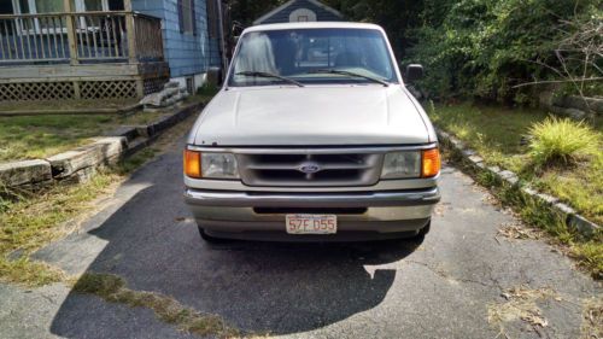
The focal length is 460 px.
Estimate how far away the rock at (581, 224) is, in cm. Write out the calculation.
Endpoints: (568, 216), (597, 232)
True size ≈ 26.4 cm
Apparent size = √((597 − 568)² + (232 − 216)²) = 33 px
Distance = focal length × true size ÷ apparent size = 460 × 26.4 ÷ 33 = 368.0 cm
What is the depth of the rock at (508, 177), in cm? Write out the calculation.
Endpoints: (501, 171), (519, 182)
True size ≈ 22.3 cm
Apparent size = √((519 − 501)² + (182 − 171)²) = 21 px
Distance = focal length × true size ÷ apparent size = 460 × 22.3 ÷ 21 = 488.5 cm
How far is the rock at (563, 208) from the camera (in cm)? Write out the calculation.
Endpoints: (556, 203), (574, 213)
True size ≈ 17.6 cm
Apparent size = √((574 − 556)² + (213 − 203)²) = 21 px
Distance = focal length × true size ÷ apparent size = 460 × 17.6 ÷ 21 = 385.5 cm
